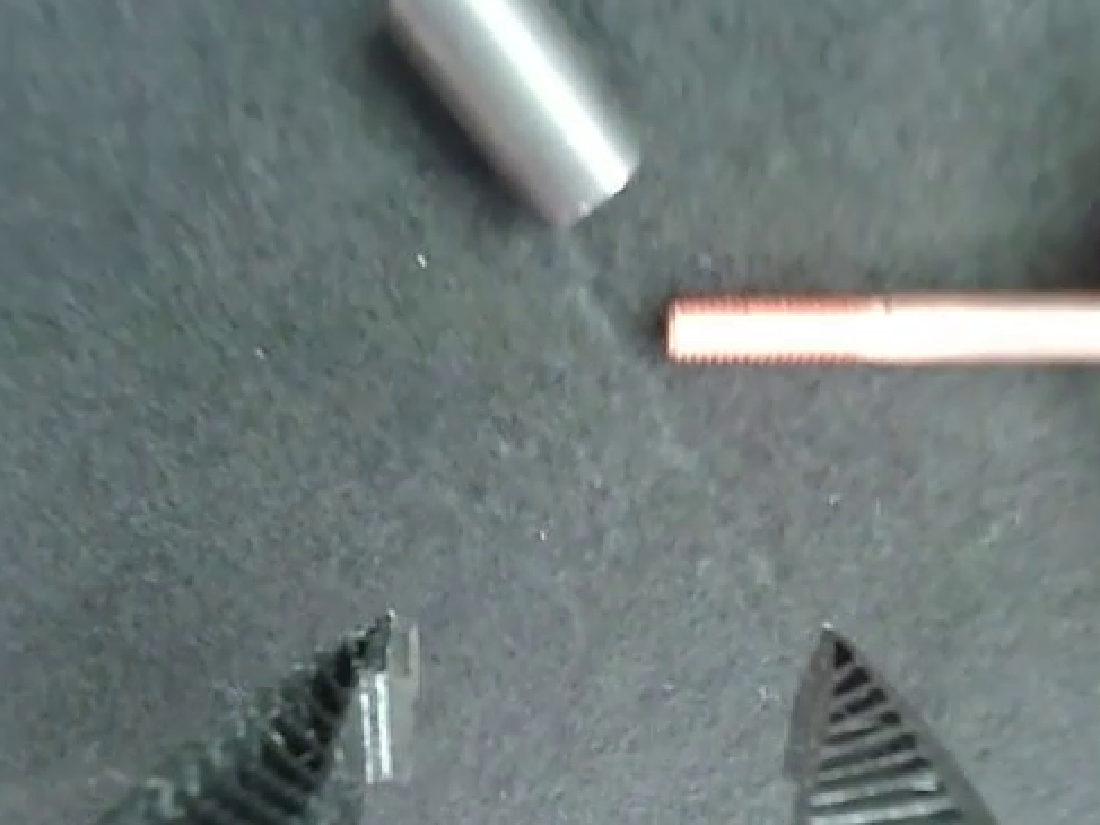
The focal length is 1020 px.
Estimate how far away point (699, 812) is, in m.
0.202
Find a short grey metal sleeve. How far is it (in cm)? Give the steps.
Location: (475, 25)
Edge pixels: (464, 123), (570, 39)
Size in the image = sqrt((570 - 464)^2 + (123 - 39)^2) = 135 px
True size: about 1.7 cm
Depth = focal length * true size / size in the image = 1020 * 1.7 / 135 = 12.8 cm
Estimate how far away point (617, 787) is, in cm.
20.0
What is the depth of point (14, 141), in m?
0.156
